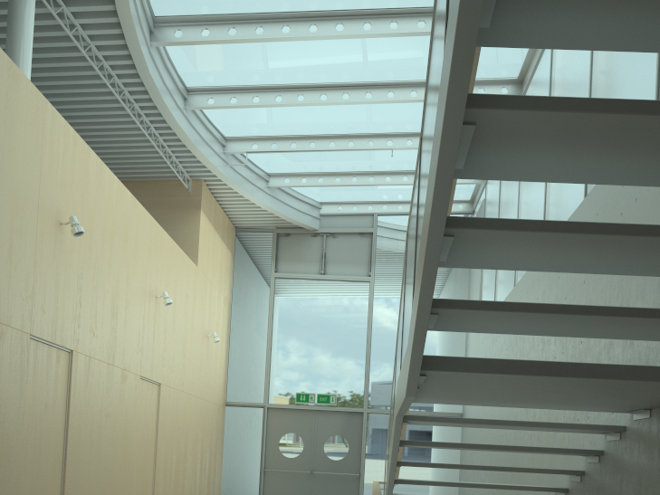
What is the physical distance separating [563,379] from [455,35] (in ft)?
6.70

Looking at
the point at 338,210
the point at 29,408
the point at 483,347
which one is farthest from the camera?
the point at 338,210

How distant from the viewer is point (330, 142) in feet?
42.7

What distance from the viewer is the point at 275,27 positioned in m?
9.48

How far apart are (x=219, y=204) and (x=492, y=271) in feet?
17.0

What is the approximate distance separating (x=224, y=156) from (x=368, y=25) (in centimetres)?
395

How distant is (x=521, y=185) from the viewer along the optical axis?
10414 millimetres

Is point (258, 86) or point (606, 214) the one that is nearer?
point (606, 214)

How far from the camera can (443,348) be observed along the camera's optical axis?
15.2 m

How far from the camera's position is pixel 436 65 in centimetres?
290

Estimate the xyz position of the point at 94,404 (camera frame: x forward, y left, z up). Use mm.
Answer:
(8110, 2512, -1644)

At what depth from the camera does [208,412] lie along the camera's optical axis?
44.4 feet

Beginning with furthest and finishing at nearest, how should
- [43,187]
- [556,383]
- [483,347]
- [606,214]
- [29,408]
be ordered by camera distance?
[483,347]
[43,187]
[29,408]
[606,214]
[556,383]

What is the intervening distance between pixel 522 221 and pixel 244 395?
43.3 ft

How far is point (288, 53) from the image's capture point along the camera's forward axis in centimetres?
1028

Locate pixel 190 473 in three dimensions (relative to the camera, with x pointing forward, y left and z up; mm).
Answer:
(12198, 2305, -3645)

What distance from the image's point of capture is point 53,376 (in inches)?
284

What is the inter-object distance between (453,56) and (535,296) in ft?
23.2

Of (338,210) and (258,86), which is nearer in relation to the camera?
(258,86)

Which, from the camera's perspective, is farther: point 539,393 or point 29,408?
point 29,408

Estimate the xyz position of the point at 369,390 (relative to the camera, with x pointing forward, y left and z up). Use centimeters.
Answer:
(1504, -78, -278)

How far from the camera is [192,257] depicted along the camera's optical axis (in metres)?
12.9

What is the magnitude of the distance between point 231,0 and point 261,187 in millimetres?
5264
